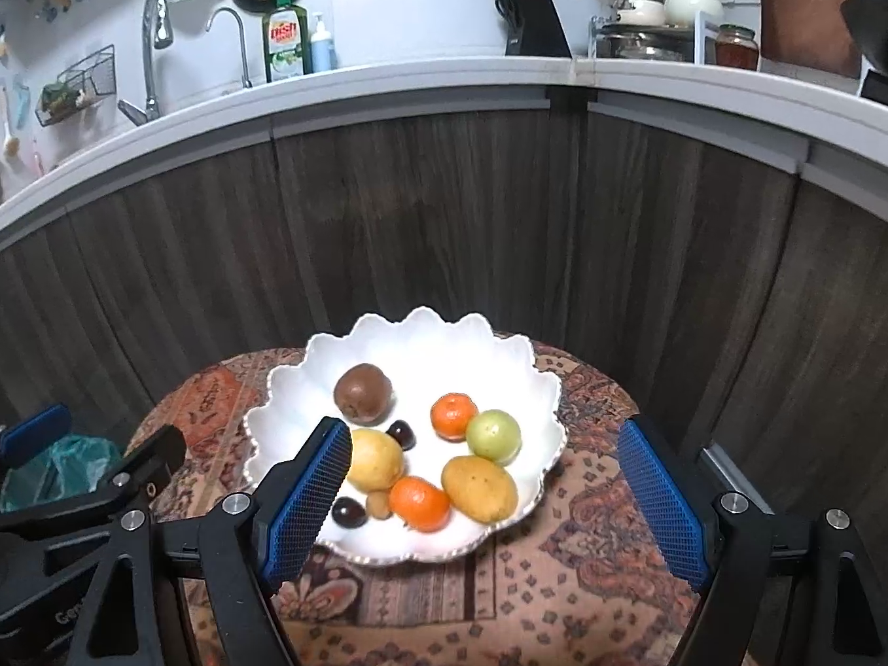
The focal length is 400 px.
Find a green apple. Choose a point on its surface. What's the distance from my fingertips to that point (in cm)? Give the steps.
Where the fingertips would meet: at (486, 420), depth: about 12.9 cm
Green apple: at (493, 436), depth: about 32.2 cm
Forward = object depth - fingertip depth = 32.2 - 12.9 = 19.3 cm
Right of the fingertips: about 0.7 cm
Down from the fingertips: about 6.8 cm
Straight-line distance = sqrt(forward^2 + right^2 + down^2) = sqrt(19.3^2 + 0.7^2 + 6.8^2) = 20.5 cm
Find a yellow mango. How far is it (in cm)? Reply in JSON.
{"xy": [479, 487], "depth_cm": 28.3}
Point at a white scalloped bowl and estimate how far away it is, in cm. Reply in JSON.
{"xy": [426, 324], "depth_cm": 44.2}
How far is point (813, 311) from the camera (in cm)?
25.3
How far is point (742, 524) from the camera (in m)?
0.063
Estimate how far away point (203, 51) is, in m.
0.687
